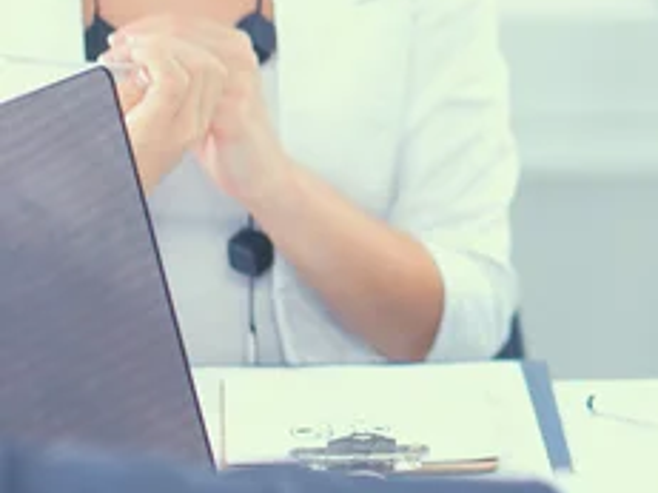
- I'd like the distance from the camera to the paper document. Roughly is fine. Answer in a sentence.
- The camera is 2.4 metres from the paper document.
